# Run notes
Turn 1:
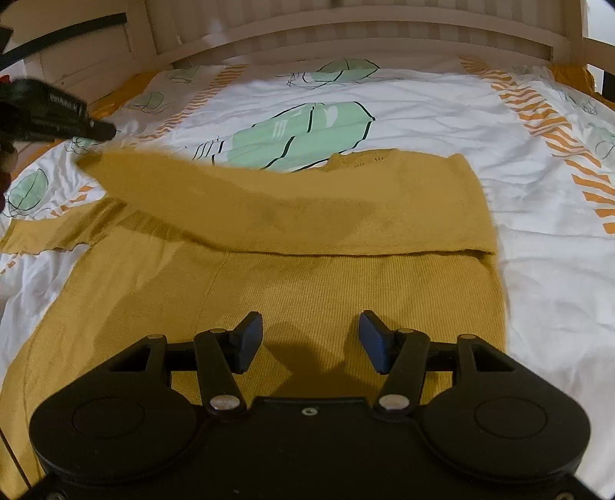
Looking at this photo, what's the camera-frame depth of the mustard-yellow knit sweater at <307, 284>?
~17.7 centimetres
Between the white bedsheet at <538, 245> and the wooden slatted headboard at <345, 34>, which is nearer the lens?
The white bedsheet
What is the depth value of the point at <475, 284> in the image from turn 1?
~15.0 centimetres
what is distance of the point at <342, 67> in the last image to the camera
~72.0 centimetres
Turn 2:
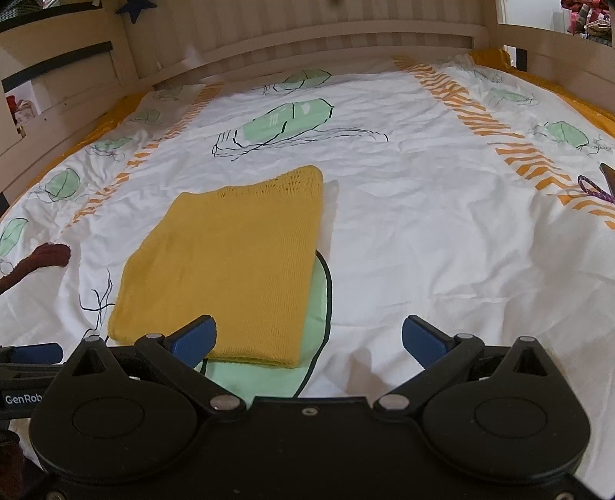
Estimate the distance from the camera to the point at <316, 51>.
~110.8 centimetres
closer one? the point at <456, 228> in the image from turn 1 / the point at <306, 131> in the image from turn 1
The point at <456, 228> in the image from turn 1
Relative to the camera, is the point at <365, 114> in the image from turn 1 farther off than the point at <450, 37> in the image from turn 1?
No
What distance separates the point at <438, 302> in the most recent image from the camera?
~19.7 centimetres
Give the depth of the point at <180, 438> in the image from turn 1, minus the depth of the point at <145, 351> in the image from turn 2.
-3.0 centimetres
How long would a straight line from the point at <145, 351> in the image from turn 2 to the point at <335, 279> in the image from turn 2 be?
~17.1 centimetres
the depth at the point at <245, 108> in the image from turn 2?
~79.5 centimetres
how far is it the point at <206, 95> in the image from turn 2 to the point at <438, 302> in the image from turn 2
~119.7 centimetres
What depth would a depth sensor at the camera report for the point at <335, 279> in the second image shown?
~22.9 centimetres
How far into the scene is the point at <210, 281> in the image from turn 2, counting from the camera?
~22.7 centimetres
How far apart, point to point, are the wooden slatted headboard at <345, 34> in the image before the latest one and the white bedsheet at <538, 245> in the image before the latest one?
~107.5 centimetres
